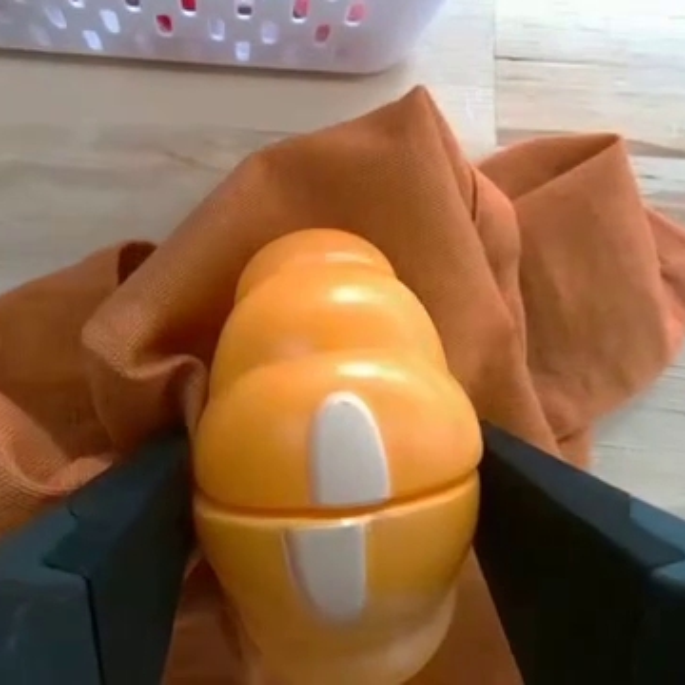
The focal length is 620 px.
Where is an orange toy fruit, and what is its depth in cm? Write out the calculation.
Location: (335, 457)
Edge pixels: (195, 457), (478, 457)
Span in pixels = 478 - 195 = 283 px
True span ≈ 3.9 cm
Depth = focal length × true span / span in pixels = 620 × 3.9 / 283 = 8.5 cm
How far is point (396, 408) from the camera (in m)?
0.079
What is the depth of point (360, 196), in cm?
11.2
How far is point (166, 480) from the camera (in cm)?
8.4
